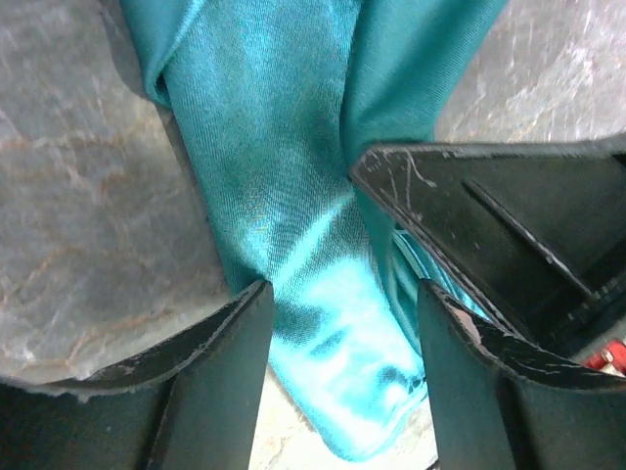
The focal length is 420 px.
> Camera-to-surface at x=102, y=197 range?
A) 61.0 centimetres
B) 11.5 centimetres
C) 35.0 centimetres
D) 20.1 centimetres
B
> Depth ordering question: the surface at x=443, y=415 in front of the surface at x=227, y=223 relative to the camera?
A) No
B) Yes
B
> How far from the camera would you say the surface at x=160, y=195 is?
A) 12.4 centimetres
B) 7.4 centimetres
A
